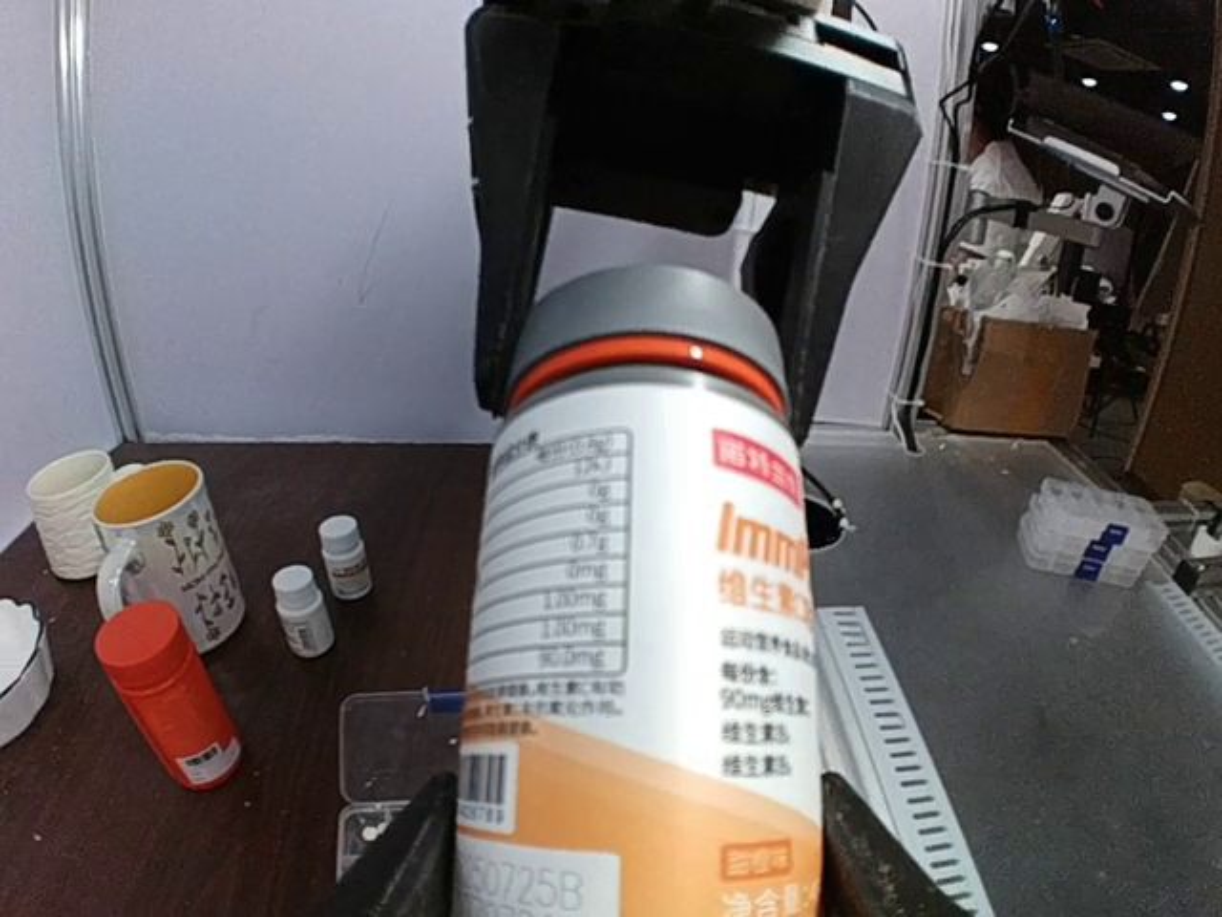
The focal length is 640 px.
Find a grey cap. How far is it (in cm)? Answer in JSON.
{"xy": [642, 297], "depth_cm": 9.4}
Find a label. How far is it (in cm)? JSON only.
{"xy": [642, 658], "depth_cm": 7.0}
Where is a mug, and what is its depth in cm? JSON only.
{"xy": [167, 543], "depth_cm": 33.5}
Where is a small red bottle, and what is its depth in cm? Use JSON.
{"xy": [149, 660], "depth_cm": 24.6}
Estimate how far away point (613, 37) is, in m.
0.110
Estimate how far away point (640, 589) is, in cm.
7.4
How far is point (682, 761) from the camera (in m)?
0.065
